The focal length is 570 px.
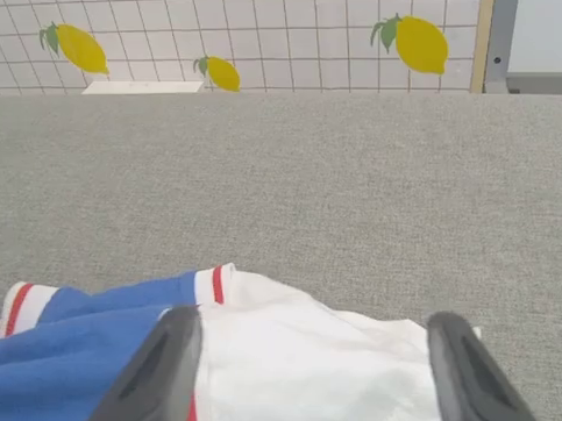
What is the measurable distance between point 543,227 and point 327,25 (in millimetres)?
619

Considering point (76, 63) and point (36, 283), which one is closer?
point (36, 283)

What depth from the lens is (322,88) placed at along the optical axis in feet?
2.998

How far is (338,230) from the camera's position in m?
0.305

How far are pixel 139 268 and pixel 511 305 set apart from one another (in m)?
0.177

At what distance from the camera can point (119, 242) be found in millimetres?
295

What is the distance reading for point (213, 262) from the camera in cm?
28.1

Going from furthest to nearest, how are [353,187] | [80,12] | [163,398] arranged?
[80,12] → [353,187] → [163,398]

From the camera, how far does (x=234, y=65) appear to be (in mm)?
922

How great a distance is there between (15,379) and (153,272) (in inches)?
3.55

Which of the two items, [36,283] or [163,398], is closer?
[163,398]

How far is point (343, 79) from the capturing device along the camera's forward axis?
35.15 inches

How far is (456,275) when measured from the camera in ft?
0.906

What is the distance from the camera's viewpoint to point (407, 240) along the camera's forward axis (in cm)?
29.8

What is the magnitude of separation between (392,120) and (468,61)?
51.1 centimetres

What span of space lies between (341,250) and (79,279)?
0.130m

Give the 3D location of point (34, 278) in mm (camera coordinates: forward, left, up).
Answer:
(279, 121, -34)

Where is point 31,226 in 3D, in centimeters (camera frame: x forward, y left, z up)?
(31.7, 13.7, -0.9)

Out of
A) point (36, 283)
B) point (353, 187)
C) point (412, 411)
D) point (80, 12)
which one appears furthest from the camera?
point (80, 12)

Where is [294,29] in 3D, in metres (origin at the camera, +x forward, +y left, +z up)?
(0.864, -0.021, 0.261)

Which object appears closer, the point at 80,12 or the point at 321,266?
the point at 321,266

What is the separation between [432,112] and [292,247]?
0.157 m

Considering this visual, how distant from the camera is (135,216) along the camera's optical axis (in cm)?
31.5
